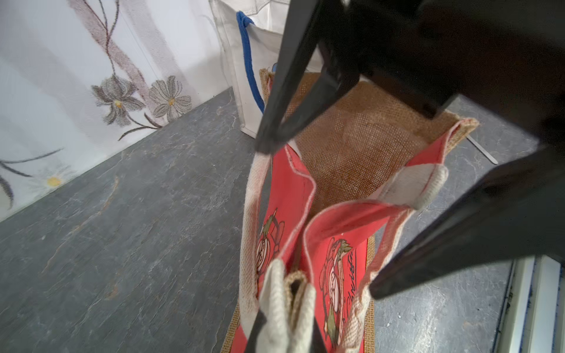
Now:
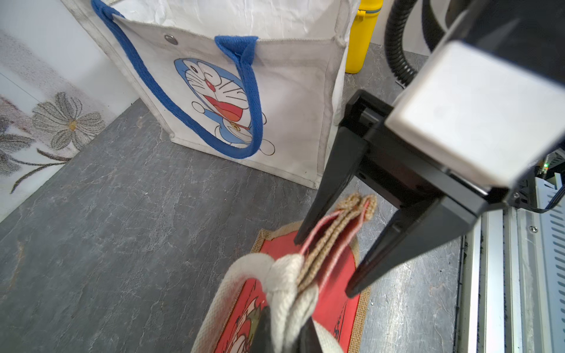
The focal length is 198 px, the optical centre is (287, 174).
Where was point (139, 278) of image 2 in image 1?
[196, 229]
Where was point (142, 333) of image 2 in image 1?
[190, 273]
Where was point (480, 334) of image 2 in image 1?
out of view
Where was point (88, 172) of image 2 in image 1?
[174, 138]
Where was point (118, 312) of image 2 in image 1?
[175, 250]
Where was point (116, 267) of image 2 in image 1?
[180, 215]
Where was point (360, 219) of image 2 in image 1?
moved
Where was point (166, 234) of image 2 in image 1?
[223, 200]
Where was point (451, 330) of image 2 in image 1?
out of view
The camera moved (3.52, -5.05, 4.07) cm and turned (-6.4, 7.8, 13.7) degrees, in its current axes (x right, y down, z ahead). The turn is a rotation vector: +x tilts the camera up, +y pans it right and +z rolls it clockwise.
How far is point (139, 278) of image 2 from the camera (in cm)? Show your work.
In image 1: (196, 229)
Lens distortion: small, but non-square pixels can throw off triangulation
Depth: about 28.9 cm
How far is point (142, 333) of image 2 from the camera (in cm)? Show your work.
In image 1: (190, 273)
Lens distortion: small, but non-square pixels can throw off triangulation
Depth: about 26.2 cm
